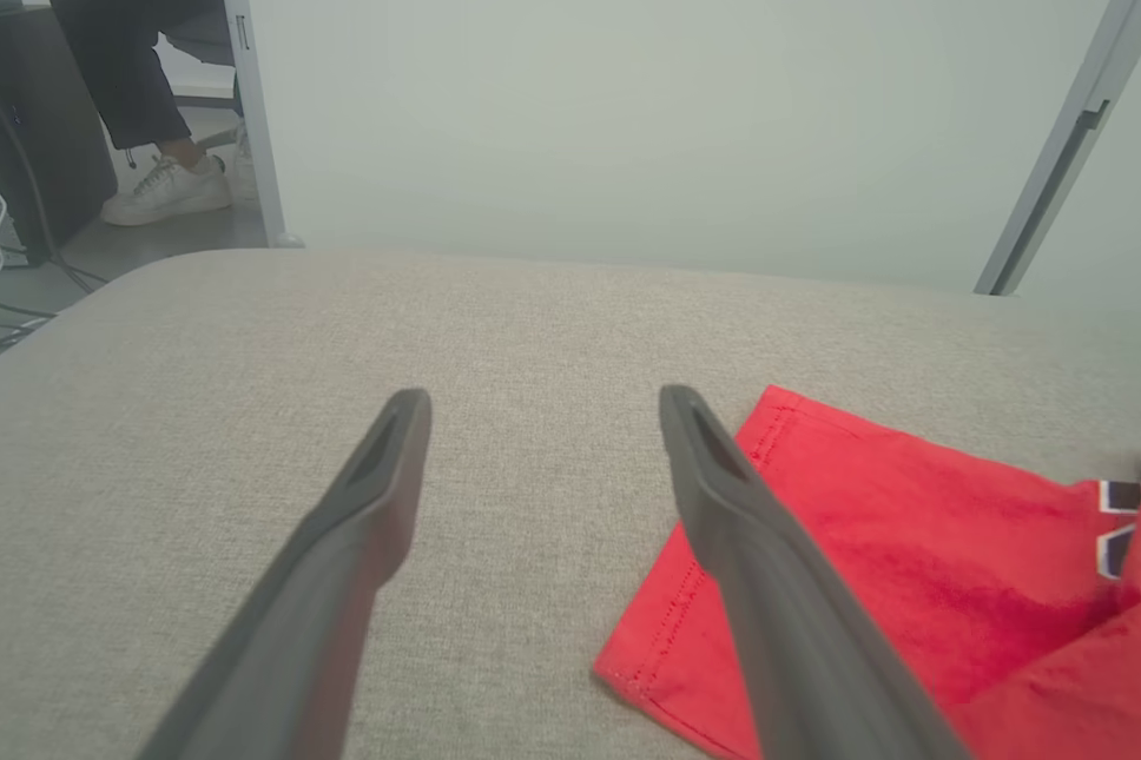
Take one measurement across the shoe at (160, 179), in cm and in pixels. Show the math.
True span ≈ 14.3 cm
Endpoints: (157, 159), (168, 216)
Span in pixels = √((168 - 157)² + (216 - 159)²) = 58 px
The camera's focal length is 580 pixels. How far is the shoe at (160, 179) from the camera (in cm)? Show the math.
Depth = focal length × true span / span in pixels = 580 × 14.3 / 58 = 143.0 cm
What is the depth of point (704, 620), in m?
0.20
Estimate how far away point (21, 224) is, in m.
1.12
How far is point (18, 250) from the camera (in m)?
1.13
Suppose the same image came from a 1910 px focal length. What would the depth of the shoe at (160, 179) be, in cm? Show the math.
Depth = focal length × true span / span in pixels = 1910 × 14.3 / 58 = 470.9 cm
